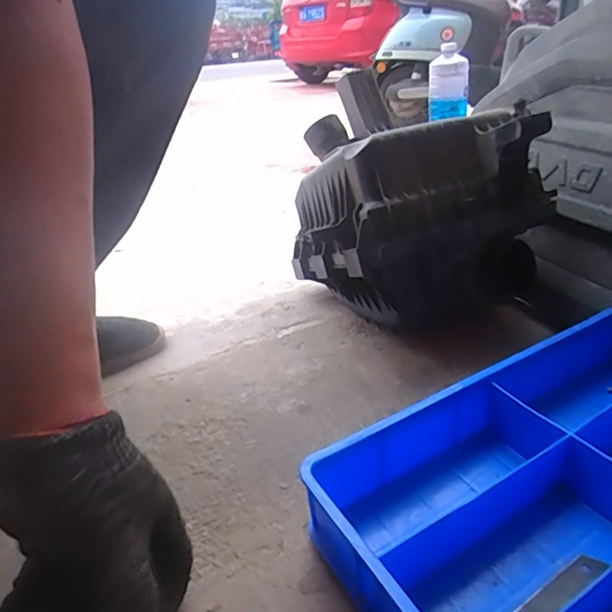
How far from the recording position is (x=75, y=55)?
0.283 metres

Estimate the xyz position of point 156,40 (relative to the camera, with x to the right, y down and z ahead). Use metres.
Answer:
(-0.121, -0.216, 0.412)

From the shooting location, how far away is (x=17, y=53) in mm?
269

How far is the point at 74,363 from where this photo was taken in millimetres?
269

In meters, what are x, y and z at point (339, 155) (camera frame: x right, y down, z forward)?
(0.033, -0.150, 0.497)

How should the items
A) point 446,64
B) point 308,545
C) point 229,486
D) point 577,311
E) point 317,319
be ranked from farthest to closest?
point 446,64 → point 317,319 → point 577,311 → point 229,486 → point 308,545

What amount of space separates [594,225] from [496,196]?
10.9cm

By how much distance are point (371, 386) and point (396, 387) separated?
0.078ft

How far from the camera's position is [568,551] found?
0.312 m

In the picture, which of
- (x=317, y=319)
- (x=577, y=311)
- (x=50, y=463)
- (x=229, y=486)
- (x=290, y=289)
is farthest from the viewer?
(x=290, y=289)

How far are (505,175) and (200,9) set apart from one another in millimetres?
309

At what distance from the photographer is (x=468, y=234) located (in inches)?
18.98

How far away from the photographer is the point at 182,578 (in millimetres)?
312

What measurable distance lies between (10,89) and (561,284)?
51.5 cm

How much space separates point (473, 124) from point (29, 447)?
0.451 m

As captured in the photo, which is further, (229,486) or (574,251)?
(574,251)

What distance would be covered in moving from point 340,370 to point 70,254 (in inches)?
11.74

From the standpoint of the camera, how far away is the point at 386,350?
21.22 inches

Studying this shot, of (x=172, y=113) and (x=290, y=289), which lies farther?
(x=290, y=289)

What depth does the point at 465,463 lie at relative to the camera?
14.75 inches

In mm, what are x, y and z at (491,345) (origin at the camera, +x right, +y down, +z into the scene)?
(194, 41, 518)

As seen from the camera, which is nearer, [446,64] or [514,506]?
[514,506]

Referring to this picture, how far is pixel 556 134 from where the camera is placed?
549 mm
